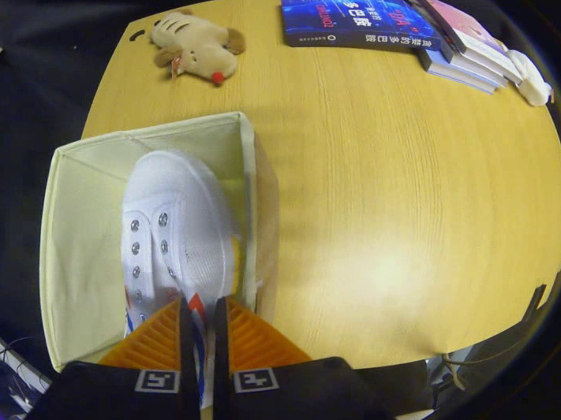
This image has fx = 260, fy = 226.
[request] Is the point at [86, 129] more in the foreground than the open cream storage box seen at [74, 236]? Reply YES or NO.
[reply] NO
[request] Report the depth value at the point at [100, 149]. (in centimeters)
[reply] 18.5 cm
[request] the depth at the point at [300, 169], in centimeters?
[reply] 33.7 cm
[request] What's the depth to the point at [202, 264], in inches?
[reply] 5.4 in
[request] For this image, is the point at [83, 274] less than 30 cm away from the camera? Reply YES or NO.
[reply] YES
